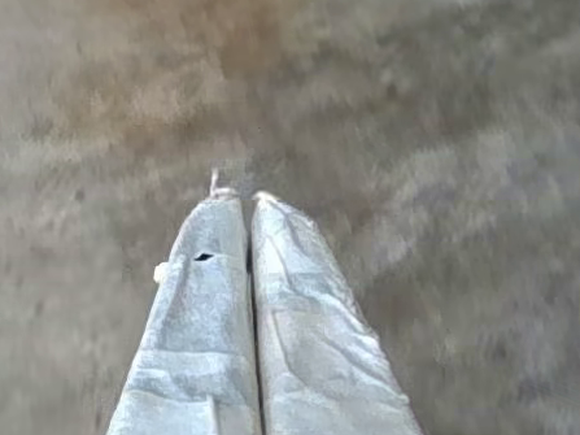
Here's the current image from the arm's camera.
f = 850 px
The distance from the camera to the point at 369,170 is 0.81 m.
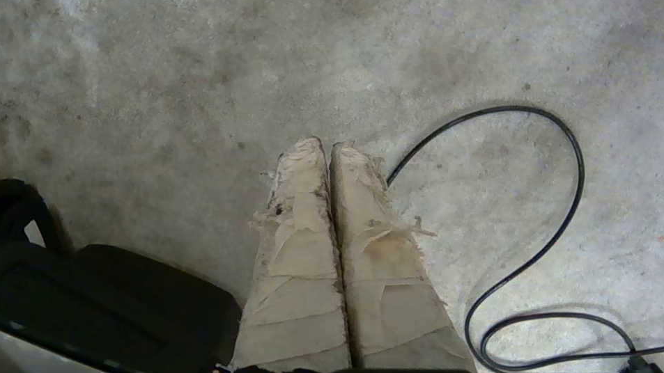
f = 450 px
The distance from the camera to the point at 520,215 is 0.54 m.
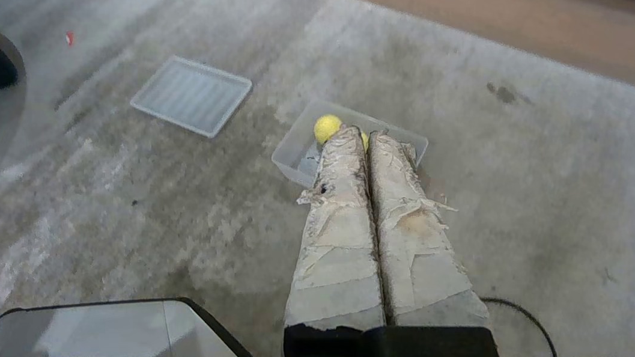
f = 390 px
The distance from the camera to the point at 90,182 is 0.90 m.
